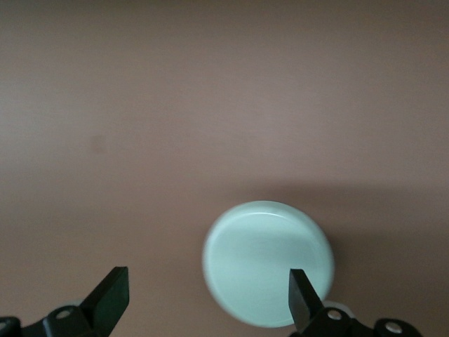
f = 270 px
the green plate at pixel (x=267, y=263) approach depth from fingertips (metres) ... 0.204
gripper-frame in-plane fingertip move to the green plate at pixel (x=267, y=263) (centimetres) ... 6.6 to the right, then 8.3 down
